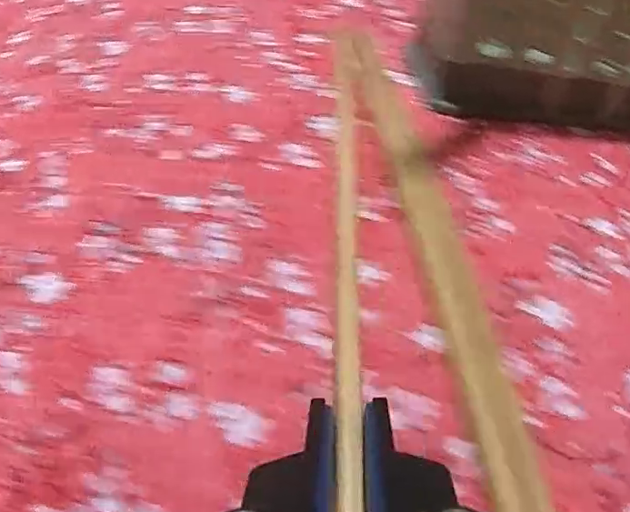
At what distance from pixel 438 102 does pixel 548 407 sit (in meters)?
0.129

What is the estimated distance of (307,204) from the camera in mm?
174

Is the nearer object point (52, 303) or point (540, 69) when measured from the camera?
point (52, 303)

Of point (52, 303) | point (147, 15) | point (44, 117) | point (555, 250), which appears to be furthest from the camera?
point (147, 15)

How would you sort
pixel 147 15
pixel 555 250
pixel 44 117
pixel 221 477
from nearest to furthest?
pixel 221 477 → pixel 555 250 → pixel 44 117 → pixel 147 15

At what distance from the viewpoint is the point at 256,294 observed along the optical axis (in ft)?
0.496

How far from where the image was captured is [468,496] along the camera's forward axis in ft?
0.390

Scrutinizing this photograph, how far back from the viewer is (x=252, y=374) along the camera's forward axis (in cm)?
13.6

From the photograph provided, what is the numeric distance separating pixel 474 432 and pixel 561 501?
0.095ft

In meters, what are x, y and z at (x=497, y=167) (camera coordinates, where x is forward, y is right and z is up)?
(0.195, 0.066, 0.033)

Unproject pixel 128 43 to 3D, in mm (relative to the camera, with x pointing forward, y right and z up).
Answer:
(231, -85, 96)

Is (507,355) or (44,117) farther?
(44,117)

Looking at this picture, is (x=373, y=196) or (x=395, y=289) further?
(x=373, y=196)

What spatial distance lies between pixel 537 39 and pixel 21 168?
0.194 meters

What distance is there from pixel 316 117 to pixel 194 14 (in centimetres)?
10.1

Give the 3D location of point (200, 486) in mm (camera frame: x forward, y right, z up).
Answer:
(116, -26, -51)

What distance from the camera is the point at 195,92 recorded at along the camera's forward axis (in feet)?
0.684

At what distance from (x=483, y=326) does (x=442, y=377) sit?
21mm

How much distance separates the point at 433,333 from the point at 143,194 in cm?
9.9

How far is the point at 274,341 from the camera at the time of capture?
142 millimetres

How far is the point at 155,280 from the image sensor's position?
0.494ft

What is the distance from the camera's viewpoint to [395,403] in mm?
133

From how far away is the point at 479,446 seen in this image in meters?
0.127
